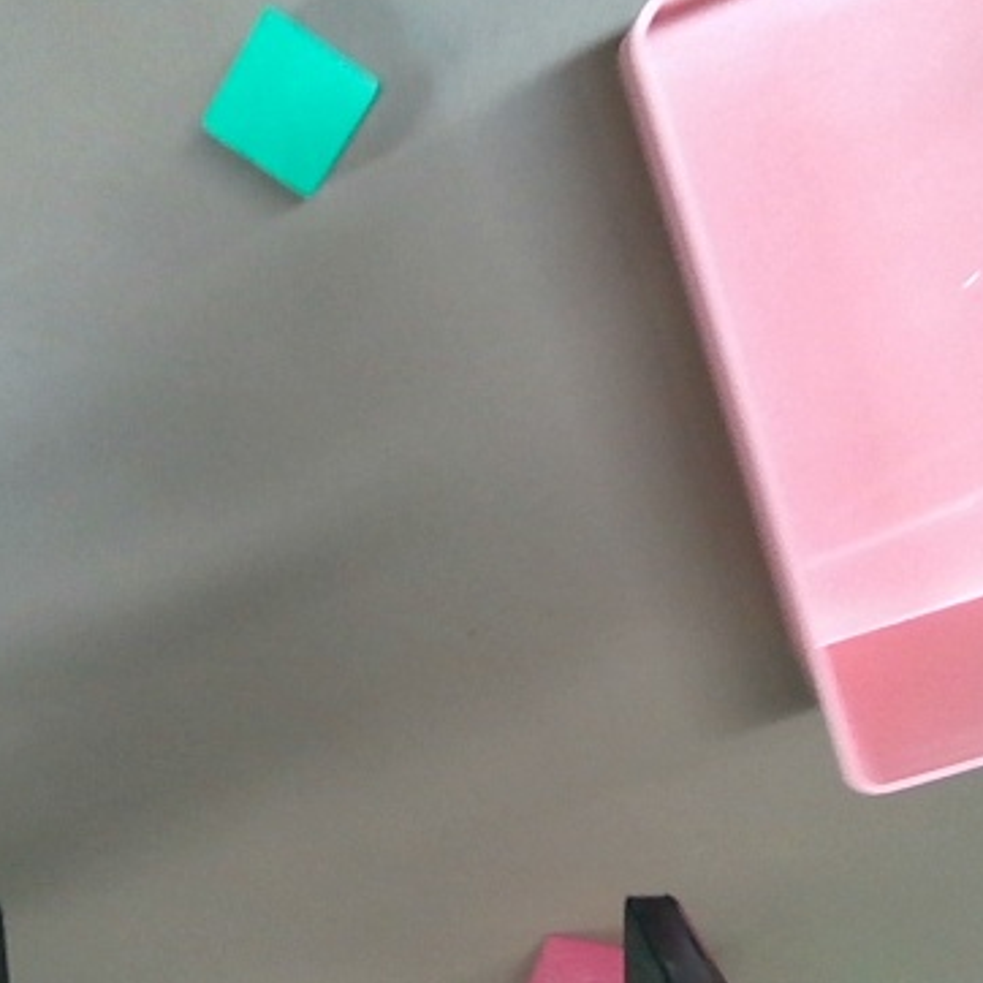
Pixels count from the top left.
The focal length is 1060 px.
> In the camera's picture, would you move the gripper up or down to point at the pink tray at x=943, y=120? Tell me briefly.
Shift up.
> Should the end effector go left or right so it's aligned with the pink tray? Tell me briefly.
Looks like right.
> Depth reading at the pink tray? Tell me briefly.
The camera is 41.3 centimeters from the pink tray.
